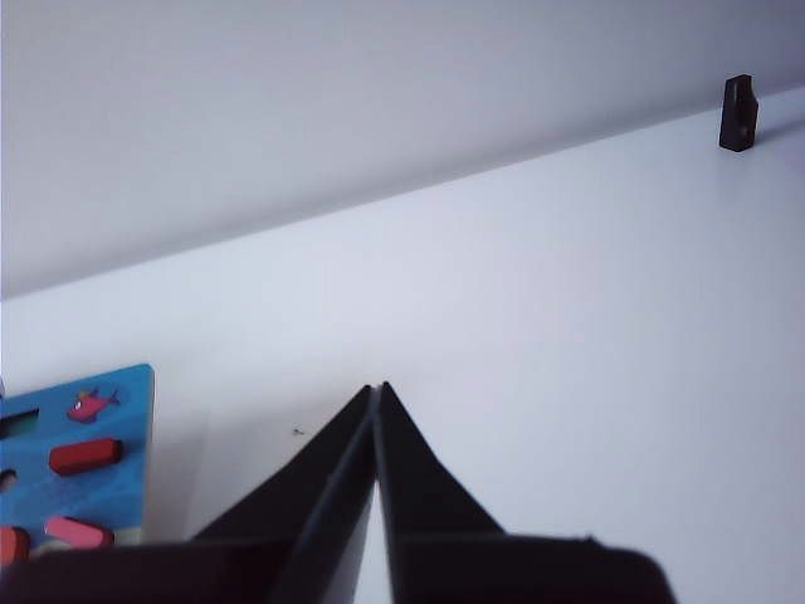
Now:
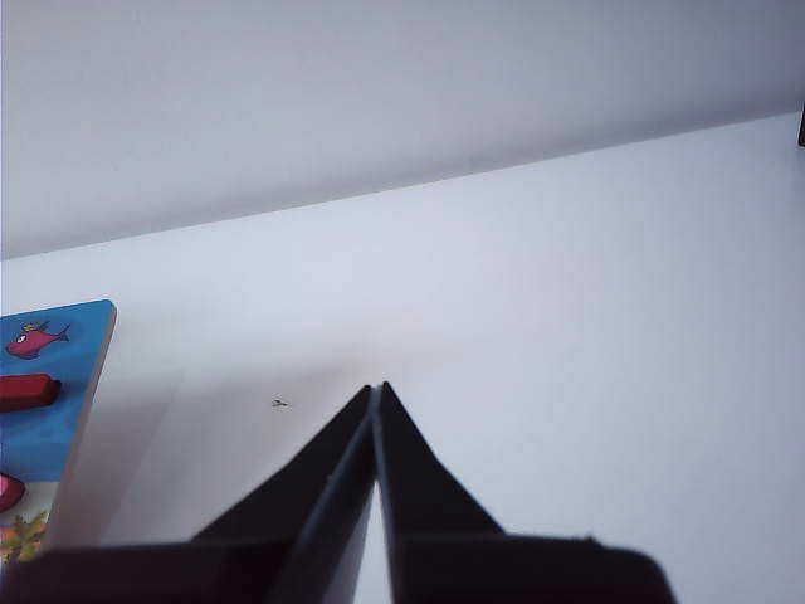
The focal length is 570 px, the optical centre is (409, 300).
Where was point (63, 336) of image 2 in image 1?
[114, 400]
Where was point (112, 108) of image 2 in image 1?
[97, 158]
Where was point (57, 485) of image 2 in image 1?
[140, 530]
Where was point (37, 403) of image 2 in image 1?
[107, 462]
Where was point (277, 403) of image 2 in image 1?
[296, 432]
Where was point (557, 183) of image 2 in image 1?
[513, 194]
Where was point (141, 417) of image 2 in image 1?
[182, 454]
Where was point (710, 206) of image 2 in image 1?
[644, 215]
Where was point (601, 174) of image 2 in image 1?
[551, 182]
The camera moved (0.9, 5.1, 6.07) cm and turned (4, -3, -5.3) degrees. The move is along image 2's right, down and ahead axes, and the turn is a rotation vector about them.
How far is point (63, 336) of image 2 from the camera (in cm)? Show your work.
In image 1: (114, 400)
Lens distortion: small
With the camera's turn undone = (114, 400) rotated by (-4, 3, 5.3) degrees = (138, 412)
Shift in y = 412 − 336 = 76 px
Pixels from centre = 412 − 300 = 112 px
Depth = (focal length × move down − pixels from centre × move ahead) / shift = (570 × 5.1 − 112 × 6.07) / 76 = (2907 − 679.84) / 76 = 2227.16 / 76 = 29.3 cm
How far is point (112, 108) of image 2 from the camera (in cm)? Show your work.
In image 1: (97, 158)
Lens distortion: small
With the camera's turn undone = (97, 158) rotated by (-4, 3, 5.3) degrees = (151, 177)
Shift in y = 177 − 108 = 69 px
Pixels from centre = 177 − 300 = -123 px
Depth = (focal length × move down − pixels from centre × move ahead) / shift = (570 × 5.1 − (-123) × 6.07) / 69 = (2907 − (-746.61)) / 69 = 3653.61 / 69 = 53.0 cm
